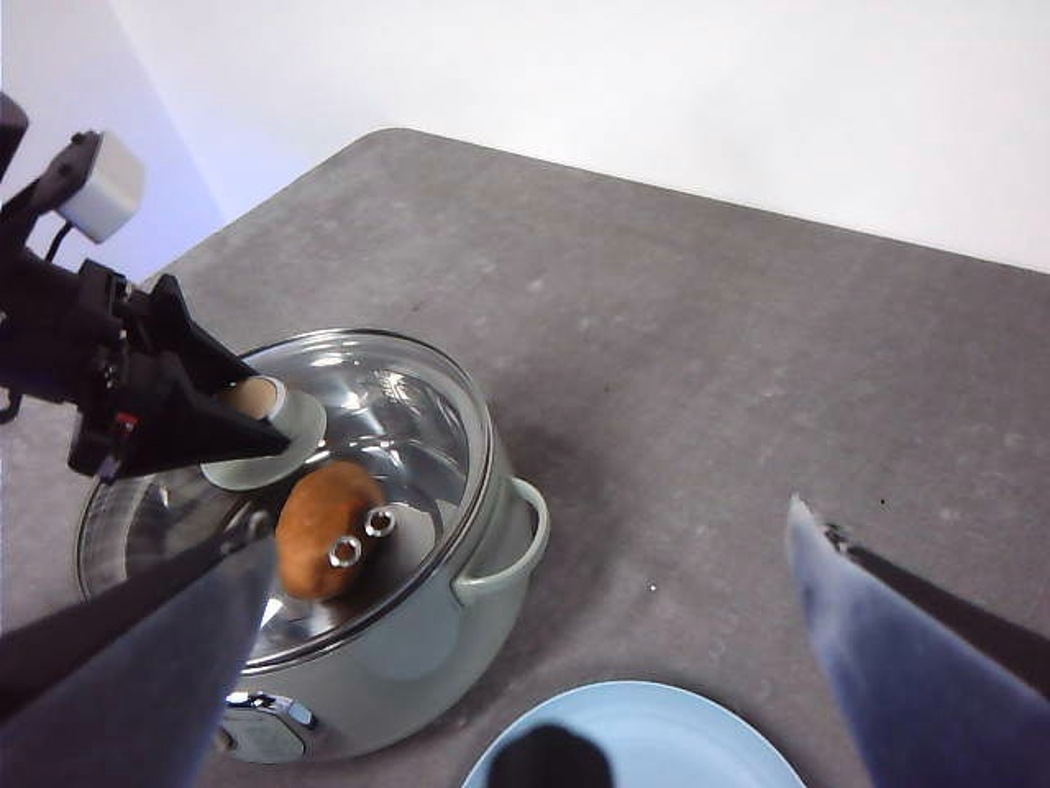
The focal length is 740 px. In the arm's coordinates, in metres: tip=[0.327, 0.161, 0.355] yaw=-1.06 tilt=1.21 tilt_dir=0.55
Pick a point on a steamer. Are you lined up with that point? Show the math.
Steamer: pixel (412, 624)
Going straight down, the gripper lands: below the image
Gap right in the image: about -0.086 m
Gap up in the image: about 0.115 m
Image right, in the arm's axes = (cos(yaw), sin(yaw)) = (cos(-1.06), sin(-1.06)) = (0.489, -0.872)
Image up, in the arm's axes = (-sin(yaw), cos(yaw)) = (0.872, 0.489)
Move = gap right * image right + gap up * image up = -0.086 * (0.489, -0.872) + 0.115 * (0.872, 0.489) = (0.058, 0.131) m
Target = tip + move = (0.327, 0.161) + (0.058, 0.131) = (0.385, 0.292) m
Distance to move = sqrt(0.058^2 + 0.131^2) = 0.143 m
Lined up (within 0.02 m)? 0.143 >= 0.02, so no
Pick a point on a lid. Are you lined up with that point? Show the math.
Lid: pixel (396, 445)
Going straight down, the gripper lands: below the image
Gap right in the image: about -0.127 m
Gap up in the image: about 0.280 m
Image right, in the arm's axes = (cos(yaw), sin(yaw)) = (cos(-1.06), sin(-1.06)) = (0.489, -0.872)
Image up, in the arm's axes = (-sin(yaw), cos(yaw)) = (0.872, 0.489)
Move = gap right * image right + gap up * image up = -0.127 * (0.489, -0.872) + 0.280 * (0.872, 0.489) = (0.182, 0.248) m
Target = tip + move = (0.327, 0.161) + (0.182, 0.248) = (0.509, 0.409) m
Distance to move = sqrt(0.182^2 + 0.248^2) = 0.308 m
Lined up (within 0.02 m)? 0.308 >= 0.02, so no
